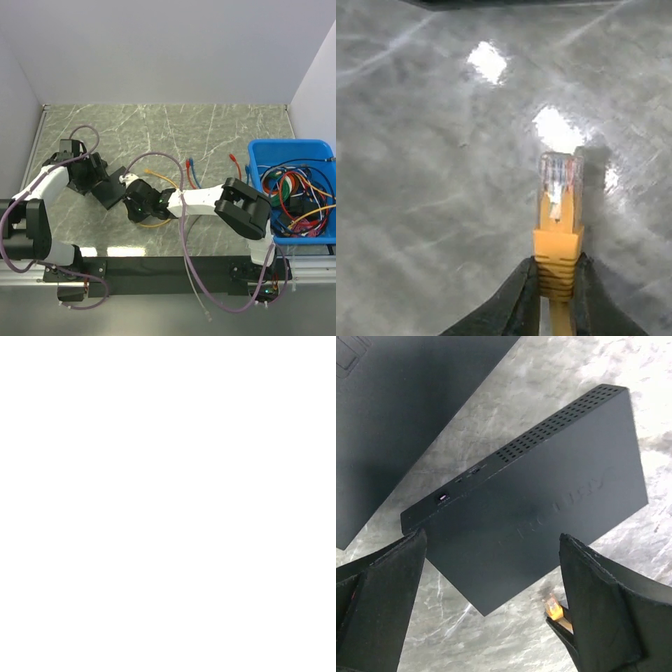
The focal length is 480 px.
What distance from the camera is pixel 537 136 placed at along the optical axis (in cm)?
15.0

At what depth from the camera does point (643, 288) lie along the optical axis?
0.140 metres

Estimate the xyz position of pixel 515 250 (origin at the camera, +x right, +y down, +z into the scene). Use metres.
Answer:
(0.004, 0.027, 0.158)

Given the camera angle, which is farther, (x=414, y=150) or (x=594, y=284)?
(x=414, y=150)

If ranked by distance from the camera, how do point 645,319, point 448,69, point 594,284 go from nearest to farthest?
point 594,284 < point 645,319 < point 448,69

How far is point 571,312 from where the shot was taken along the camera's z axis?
5.39 inches

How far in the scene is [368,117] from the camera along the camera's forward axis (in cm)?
17.7

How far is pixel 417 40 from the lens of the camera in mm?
165

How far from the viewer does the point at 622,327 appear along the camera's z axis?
0.088 metres

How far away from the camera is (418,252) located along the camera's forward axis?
0.175 meters

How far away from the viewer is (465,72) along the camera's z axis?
0.158 m

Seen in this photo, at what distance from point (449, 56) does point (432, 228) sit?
0.058 m

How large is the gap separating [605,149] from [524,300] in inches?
2.16

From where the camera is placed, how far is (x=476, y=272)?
0.541ft

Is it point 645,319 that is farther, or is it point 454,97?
point 454,97

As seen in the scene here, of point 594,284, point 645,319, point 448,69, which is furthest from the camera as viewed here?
point 448,69

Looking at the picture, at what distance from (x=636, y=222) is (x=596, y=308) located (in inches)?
1.87

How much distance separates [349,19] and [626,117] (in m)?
0.101

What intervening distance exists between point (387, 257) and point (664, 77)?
11.6 cm

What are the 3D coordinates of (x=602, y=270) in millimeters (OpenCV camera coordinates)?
(30, 32, 145)

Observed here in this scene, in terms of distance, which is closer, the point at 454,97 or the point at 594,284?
the point at 594,284

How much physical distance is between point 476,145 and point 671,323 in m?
0.083

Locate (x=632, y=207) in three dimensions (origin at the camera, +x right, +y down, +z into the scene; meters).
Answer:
(0.038, 0.012, 0.139)
